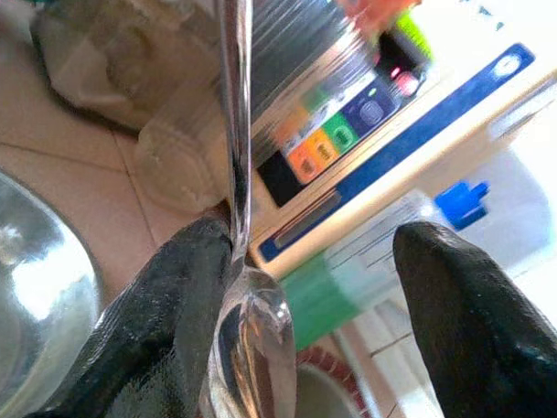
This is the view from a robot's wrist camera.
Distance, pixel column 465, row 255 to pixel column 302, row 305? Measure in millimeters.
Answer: 238 mm
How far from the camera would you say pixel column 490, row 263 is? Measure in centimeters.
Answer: 7.2 cm
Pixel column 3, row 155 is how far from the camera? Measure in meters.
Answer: 0.226 m
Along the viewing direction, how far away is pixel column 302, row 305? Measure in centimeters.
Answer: 30.2 cm
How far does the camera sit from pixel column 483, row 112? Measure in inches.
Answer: 9.9 in
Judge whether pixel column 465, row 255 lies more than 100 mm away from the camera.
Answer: nope
